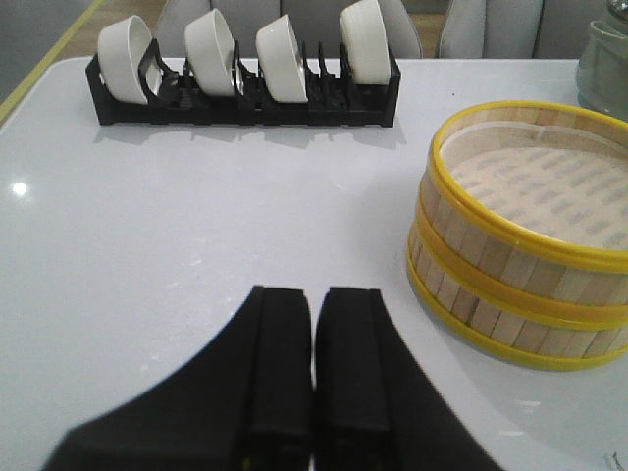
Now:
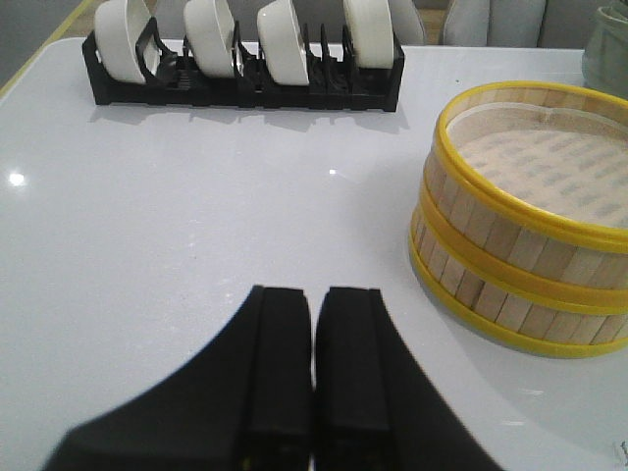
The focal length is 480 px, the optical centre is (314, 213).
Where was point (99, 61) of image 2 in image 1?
[102, 83]
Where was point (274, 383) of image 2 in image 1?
on the gripper
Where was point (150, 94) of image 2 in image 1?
[152, 114]
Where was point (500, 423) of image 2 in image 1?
[496, 436]
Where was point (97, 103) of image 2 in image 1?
[101, 124]
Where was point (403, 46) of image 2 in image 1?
[399, 60]
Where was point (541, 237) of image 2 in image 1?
[531, 257]
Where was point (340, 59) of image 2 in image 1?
[337, 75]
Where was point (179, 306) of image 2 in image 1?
[183, 325]
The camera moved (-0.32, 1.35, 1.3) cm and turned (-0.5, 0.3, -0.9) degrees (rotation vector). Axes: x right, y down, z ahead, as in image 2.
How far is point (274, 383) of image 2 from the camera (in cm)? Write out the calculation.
Match in image 1: it moves with the camera, so can't triangulate
Depth ≈ 8.1 cm
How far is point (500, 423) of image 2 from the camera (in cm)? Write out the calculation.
Match in image 1: (496, 436)
Lens distortion: small
Corrected for the turn = (496, 436) rotated by (0.5, -0.3, 0.9) degrees = (489, 433)
Shift in x = 489 - 500 = -11 px
Pixels from centre = 489 - 314 = 175 px
Depth = (focal length · move right - pixels from centre · move ahead) / shift = (480 · (-0.32) - 175 · 1.3) / (-11) = (-153.6 - 227.5) / (-11) = -381.1 / (-11) = 34.6 cm
